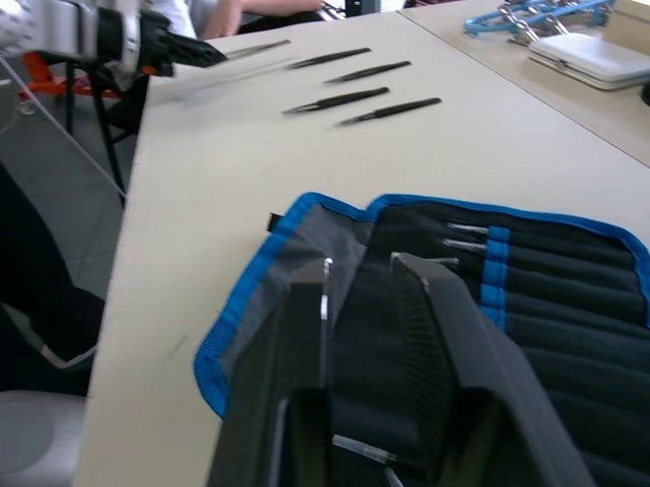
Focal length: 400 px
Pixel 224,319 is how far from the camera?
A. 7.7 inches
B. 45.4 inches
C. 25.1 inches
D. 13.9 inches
A. 7.7 inches

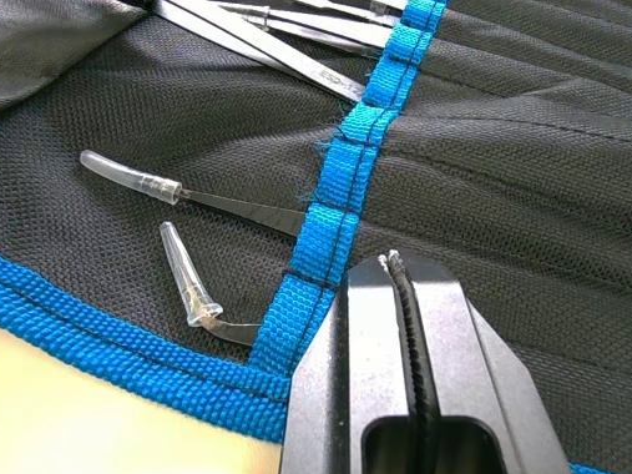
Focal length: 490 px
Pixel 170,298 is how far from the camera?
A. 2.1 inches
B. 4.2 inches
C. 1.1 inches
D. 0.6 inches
B. 4.2 inches

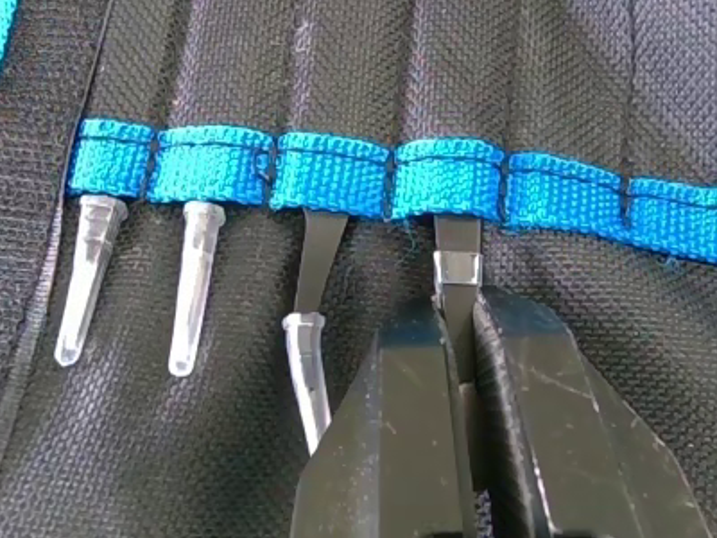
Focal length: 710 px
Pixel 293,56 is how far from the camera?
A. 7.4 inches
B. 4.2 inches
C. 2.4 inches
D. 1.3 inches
B. 4.2 inches

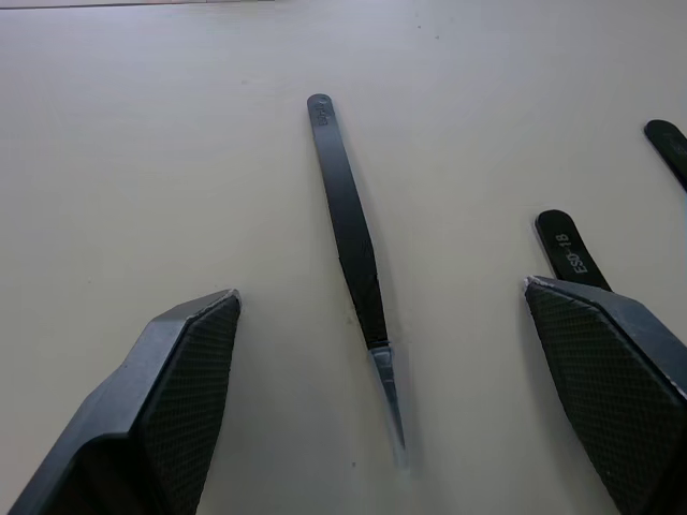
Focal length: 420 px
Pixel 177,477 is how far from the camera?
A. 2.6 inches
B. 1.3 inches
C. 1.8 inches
A. 2.6 inches

